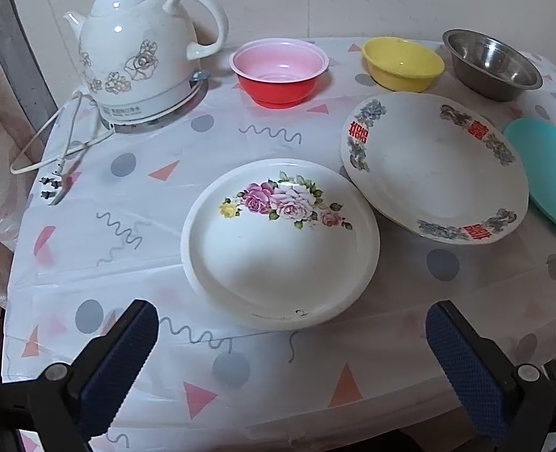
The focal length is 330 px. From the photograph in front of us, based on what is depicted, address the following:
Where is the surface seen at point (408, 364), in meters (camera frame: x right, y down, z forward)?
(0.096, 0.105, 0.214)

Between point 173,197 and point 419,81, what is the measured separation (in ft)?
1.090

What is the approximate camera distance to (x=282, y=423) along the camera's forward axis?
0.197 m

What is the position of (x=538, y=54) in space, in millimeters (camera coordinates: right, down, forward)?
(673, -428, 544)

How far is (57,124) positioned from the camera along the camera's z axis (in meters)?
0.420

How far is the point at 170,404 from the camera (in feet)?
0.674

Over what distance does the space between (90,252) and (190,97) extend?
0.234 meters

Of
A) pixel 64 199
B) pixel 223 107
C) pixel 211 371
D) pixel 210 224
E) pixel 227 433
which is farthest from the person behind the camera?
pixel 223 107

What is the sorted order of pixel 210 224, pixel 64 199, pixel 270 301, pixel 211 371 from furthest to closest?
pixel 64 199 > pixel 210 224 > pixel 270 301 > pixel 211 371

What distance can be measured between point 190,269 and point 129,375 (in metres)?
0.162

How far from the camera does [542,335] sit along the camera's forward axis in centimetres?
20.8

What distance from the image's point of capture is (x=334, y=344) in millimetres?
227

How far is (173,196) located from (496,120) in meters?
0.429

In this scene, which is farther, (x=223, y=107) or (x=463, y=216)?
(x=223, y=107)

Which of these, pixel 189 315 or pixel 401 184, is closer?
pixel 189 315

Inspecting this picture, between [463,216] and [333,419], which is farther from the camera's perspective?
[463,216]

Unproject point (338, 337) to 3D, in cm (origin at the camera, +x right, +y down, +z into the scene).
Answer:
(4.4, 8.4, 23.0)

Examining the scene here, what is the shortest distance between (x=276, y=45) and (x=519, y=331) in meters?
0.444

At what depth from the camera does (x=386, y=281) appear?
252 mm

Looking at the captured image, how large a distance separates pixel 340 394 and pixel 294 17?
52.9cm

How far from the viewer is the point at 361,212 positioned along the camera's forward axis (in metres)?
0.268

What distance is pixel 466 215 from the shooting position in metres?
0.276

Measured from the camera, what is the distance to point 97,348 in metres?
0.076
